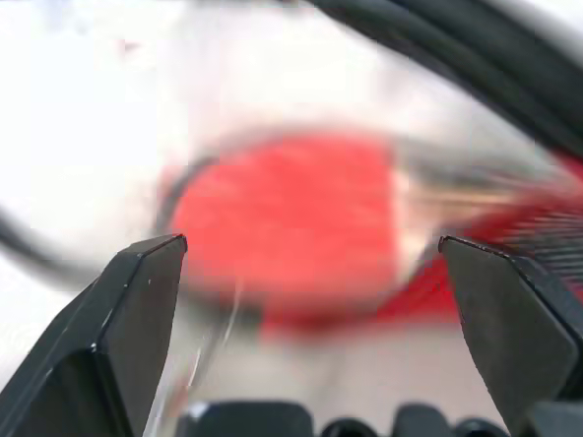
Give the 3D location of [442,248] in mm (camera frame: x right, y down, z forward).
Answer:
(43, 9, 112)

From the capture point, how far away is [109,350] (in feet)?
0.20

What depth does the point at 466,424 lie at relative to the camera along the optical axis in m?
0.06

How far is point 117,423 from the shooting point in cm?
6.5

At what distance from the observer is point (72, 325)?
6.2 cm

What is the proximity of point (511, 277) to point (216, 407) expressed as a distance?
6.0 cm

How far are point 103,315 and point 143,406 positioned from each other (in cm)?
2.0

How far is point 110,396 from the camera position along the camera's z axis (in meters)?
0.06

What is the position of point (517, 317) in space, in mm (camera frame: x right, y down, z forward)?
(43, 19, 75)

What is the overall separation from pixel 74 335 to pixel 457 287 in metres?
0.09

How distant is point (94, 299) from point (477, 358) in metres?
0.08

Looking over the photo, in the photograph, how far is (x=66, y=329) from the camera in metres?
0.06

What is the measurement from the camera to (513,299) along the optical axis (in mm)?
77

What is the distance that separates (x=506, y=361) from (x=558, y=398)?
0.54 inches

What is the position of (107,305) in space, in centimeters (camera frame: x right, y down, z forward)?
(-3.1, 1.5, 6.6)

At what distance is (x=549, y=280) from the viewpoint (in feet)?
0.24

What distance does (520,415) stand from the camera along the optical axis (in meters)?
0.07
